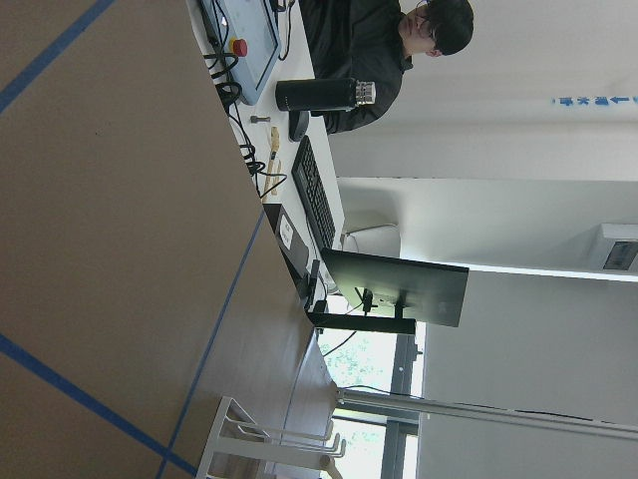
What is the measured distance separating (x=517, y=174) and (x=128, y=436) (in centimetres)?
215.2

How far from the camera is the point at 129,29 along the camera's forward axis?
0.445 m

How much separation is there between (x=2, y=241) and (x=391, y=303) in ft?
3.308

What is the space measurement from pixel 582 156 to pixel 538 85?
0.577m

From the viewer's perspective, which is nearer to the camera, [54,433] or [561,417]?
[54,433]

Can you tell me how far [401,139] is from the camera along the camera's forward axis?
2.492 m

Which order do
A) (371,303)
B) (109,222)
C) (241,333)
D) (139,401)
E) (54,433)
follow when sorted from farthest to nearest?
(371,303)
(241,333)
(139,401)
(109,222)
(54,433)

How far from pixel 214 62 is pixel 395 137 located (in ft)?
6.057

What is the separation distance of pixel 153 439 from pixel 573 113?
94.18 inches

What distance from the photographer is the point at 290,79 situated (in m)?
1.169

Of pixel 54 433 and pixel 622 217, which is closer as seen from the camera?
pixel 54 433

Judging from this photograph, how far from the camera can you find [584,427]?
1.161 m

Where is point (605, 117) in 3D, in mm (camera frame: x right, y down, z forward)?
(1373, -599, 2216)

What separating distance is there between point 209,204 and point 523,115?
2.150 metres

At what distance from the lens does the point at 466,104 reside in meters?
2.341

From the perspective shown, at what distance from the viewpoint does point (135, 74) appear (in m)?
0.457

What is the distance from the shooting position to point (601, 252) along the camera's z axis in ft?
7.765

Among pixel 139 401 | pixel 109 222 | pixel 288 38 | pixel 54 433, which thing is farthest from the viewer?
pixel 288 38

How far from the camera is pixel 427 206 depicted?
8.115 feet

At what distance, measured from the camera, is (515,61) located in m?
2.471

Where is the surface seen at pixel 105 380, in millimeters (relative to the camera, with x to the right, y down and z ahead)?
(-203, 131, 439)

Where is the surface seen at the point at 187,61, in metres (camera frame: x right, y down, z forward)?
(-0.154, -0.212, 0.543)

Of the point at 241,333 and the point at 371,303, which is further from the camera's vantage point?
the point at 371,303
